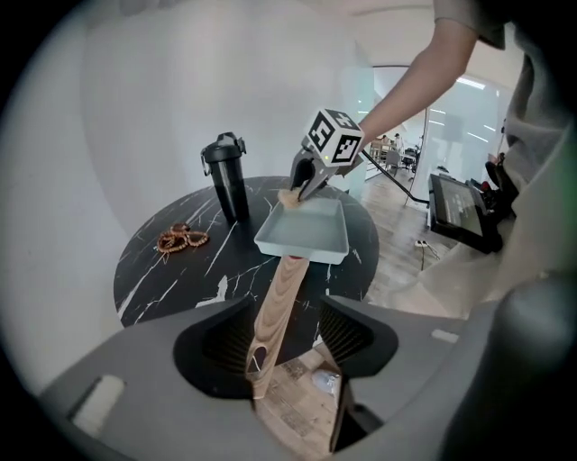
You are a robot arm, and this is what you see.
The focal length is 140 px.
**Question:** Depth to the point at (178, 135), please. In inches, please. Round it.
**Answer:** 22 inches.

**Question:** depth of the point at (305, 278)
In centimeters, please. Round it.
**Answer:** 21 centimeters.

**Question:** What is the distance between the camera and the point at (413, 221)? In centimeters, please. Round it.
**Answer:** 136 centimeters.

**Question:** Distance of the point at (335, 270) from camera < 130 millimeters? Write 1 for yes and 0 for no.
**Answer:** 0

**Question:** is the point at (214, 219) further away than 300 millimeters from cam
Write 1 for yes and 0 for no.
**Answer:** 1

